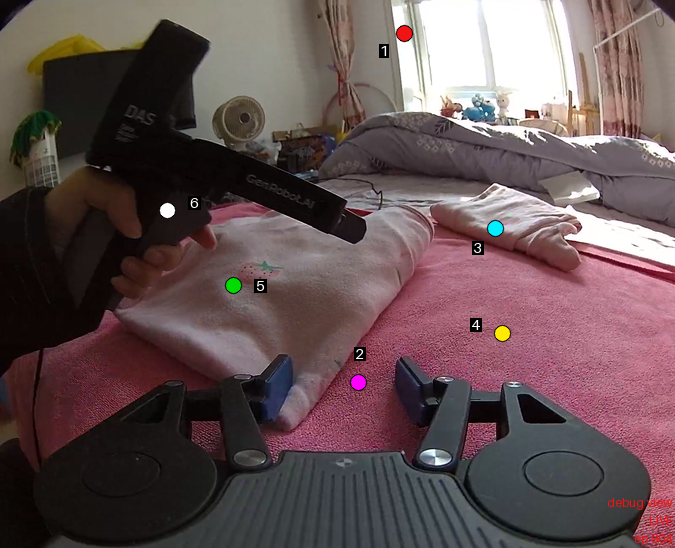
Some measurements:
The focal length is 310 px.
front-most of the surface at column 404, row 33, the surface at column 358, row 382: The surface at column 358, row 382.
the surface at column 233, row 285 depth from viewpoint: 220 millimetres.
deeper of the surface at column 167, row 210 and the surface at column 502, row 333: The surface at column 502, row 333.
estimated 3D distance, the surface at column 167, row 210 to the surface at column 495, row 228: 355 millimetres.
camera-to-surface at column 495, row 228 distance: 359 millimetres.
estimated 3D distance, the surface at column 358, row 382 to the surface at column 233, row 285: 118 millimetres.
